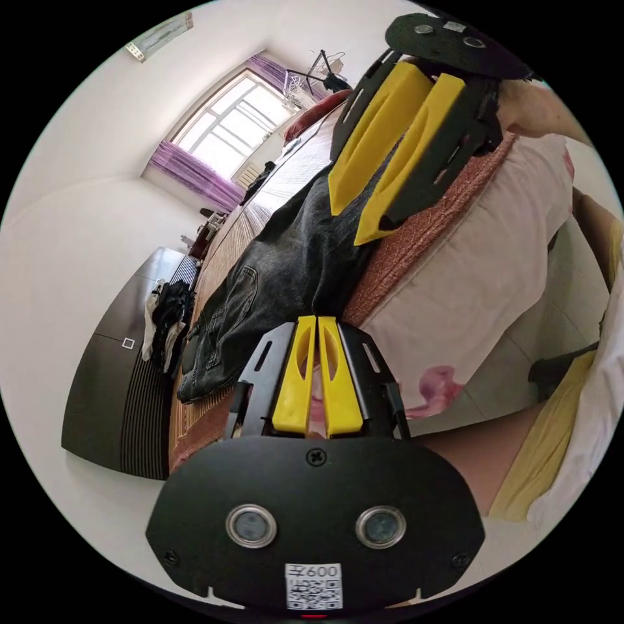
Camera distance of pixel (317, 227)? It's 13.0 in away.
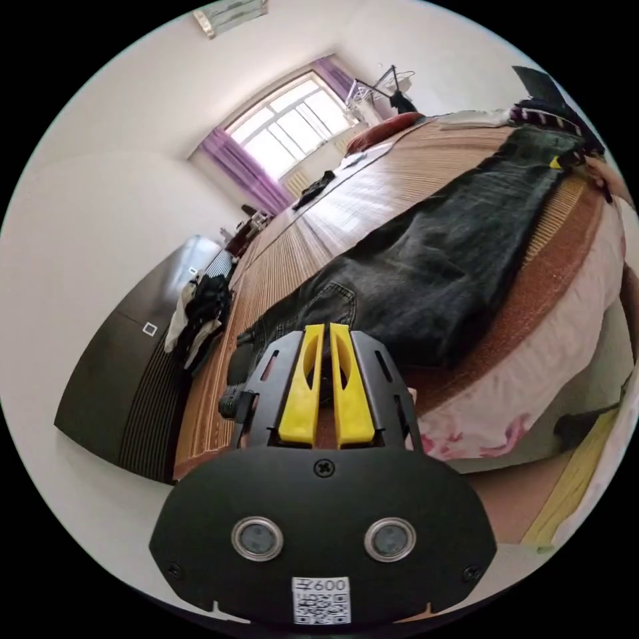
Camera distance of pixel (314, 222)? It's 42.7 in away.
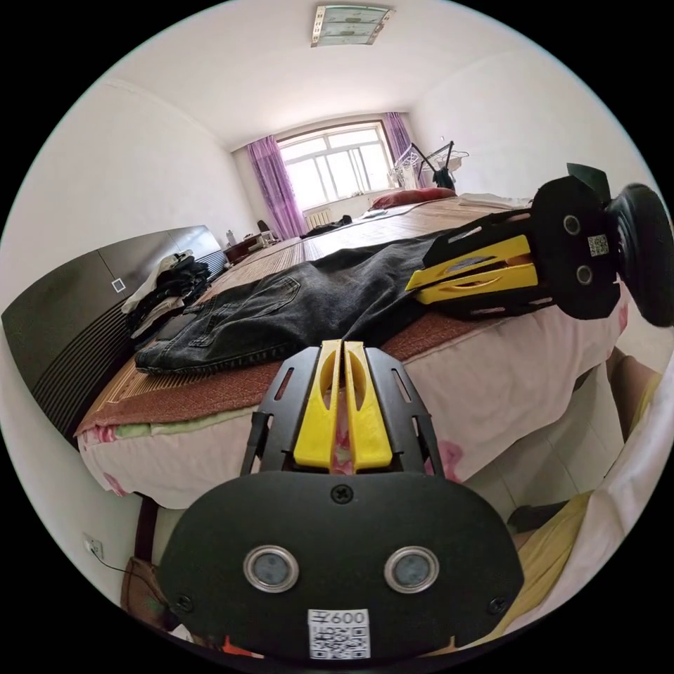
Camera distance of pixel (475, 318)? It's 9.5 in away.
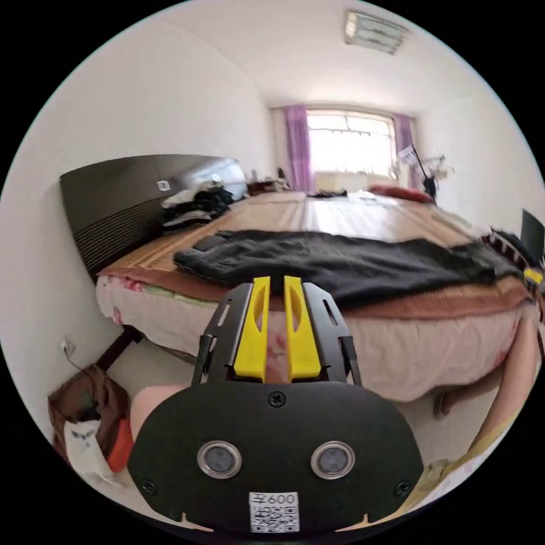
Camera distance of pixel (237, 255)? It's 23.1 in away.
